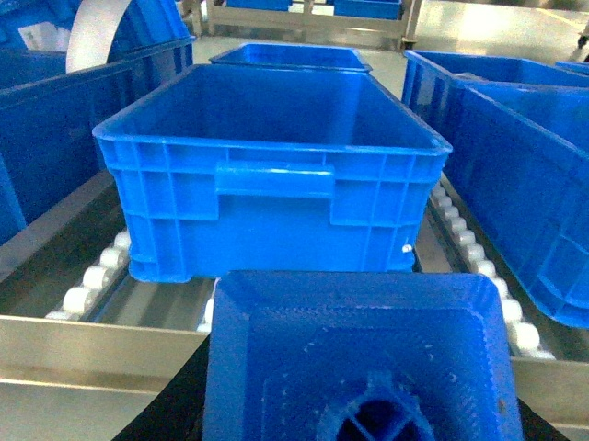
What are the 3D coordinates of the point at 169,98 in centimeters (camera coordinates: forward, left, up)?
(49.5, 17.7, 17.7)

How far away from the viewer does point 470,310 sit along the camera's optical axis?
63 mm

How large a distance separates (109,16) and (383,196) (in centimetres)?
57.8

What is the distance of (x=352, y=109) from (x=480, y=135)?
23.9 cm

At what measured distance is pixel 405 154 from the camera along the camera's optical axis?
12.65 inches

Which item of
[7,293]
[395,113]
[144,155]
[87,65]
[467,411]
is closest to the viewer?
[467,411]

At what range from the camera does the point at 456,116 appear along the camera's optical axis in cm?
67.5

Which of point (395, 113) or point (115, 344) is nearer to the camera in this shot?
point (115, 344)

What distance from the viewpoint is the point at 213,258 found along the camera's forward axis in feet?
1.26

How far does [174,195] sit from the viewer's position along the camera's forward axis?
336mm

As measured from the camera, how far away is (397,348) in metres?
0.06

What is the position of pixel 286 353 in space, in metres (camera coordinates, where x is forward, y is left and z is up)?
(0.061, 0.003, -0.021)

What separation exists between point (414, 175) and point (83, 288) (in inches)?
13.98

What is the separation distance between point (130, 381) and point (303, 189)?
25.0 centimetres

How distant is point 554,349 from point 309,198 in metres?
0.31

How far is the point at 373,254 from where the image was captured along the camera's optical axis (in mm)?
381

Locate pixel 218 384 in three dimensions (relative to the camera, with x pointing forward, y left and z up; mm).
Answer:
(65, 15, -27)

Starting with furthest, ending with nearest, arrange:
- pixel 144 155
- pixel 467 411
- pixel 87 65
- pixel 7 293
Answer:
pixel 87 65 > pixel 7 293 > pixel 144 155 > pixel 467 411

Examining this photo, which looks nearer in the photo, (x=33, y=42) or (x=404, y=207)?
(x=404, y=207)

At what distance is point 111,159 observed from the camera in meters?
0.32

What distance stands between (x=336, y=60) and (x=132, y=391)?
958mm

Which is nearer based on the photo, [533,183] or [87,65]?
[533,183]

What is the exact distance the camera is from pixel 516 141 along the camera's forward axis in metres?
0.46
